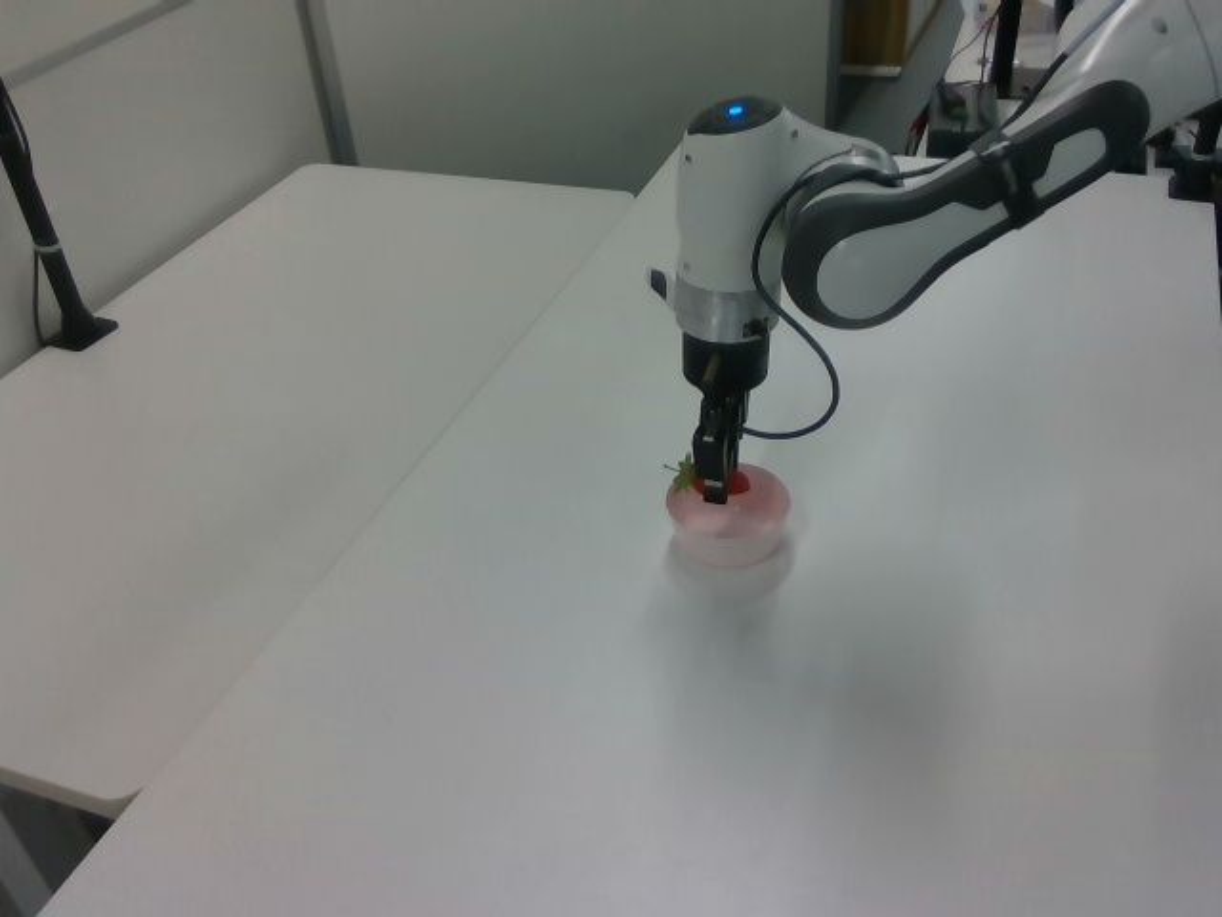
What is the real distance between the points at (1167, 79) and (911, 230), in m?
0.191
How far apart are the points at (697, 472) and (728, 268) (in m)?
0.193
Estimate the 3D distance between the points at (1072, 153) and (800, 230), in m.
0.183
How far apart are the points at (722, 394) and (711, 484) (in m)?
0.102
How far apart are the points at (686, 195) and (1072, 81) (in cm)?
27.6
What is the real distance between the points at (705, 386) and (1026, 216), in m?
0.292
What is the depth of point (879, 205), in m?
0.792
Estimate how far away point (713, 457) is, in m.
0.981
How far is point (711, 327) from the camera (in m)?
0.930
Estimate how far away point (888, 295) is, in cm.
80.7
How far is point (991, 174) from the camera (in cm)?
77.4
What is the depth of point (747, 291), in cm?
90.8
